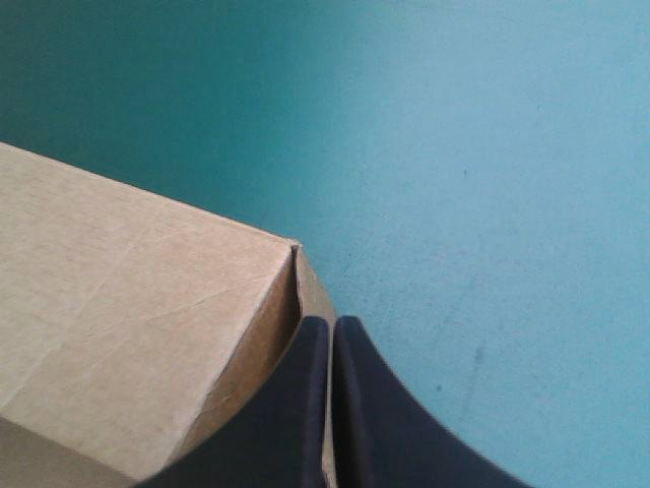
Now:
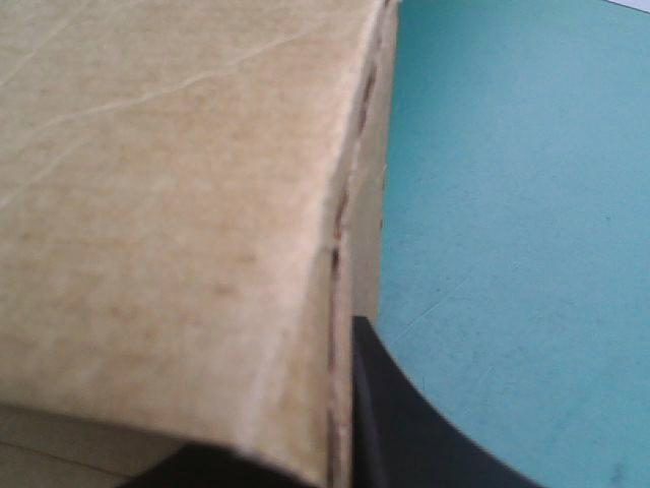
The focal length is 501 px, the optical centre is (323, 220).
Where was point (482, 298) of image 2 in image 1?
[381, 254]
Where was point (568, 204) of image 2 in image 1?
[436, 165]
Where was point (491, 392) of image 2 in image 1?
[393, 319]
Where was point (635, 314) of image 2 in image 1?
[486, 241]
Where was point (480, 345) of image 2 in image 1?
[383, 288]
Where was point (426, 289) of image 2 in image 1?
[341, 256]
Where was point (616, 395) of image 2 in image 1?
[476, 302]
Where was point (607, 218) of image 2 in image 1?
[465, 170]
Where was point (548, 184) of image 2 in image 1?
[420, 151]
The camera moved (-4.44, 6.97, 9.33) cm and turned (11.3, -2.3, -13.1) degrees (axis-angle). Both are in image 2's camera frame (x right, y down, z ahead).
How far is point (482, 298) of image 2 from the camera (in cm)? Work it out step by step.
Same point in image 1: (381, 254)
Lens distortion: small
Without the rotation = (381, 254) rotated by (-11.3, 2.3, 13.1) degrees = (383, 371)
Disparity in x = 383 − 482 = -99 px
Pixels from centre = 383 − 323 = 60 px
Depth = (focal length × move right − pixels from centre × move ahead) / disparity = (501 × (-4.44) − 60 × 9.33) / (-99) = (-2224.44 − 559.8) / (-99) = -2784.24 / (-99) = 28.1 cm
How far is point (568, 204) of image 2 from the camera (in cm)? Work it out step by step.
Same point in image 1: (436, 165)
Lens distortion: small
Without the rotation = (436, 165) rotated by (-11.3, 2.3, 13.1) degrees = (456, 293)
Disparity in x = 456 − 568 = -112 px
Pixels from centre = 456 − 323 = 133 px
Depth = (focal length × move right − pixels from centre × move ahead) / disparity = (501 × (-4.44) − 133 × 9.33) / (-112) = (-2224.44 − 1240.89) / (-112) = -3465.33 / (-112) = 30.9 cm
